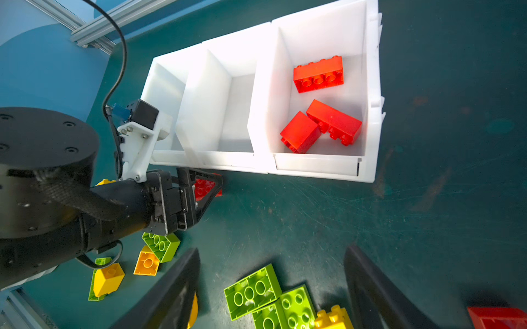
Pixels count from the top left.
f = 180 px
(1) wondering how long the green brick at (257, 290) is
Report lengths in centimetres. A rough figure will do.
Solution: around 7 centimetres
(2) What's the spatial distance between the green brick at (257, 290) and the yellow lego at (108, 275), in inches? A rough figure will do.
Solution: around 11 inches
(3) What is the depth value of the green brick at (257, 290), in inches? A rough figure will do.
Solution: around 8 inches
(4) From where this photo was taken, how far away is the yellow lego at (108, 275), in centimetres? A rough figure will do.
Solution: around 32 centimetres
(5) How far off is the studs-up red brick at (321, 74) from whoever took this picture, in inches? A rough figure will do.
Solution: around 10 inches
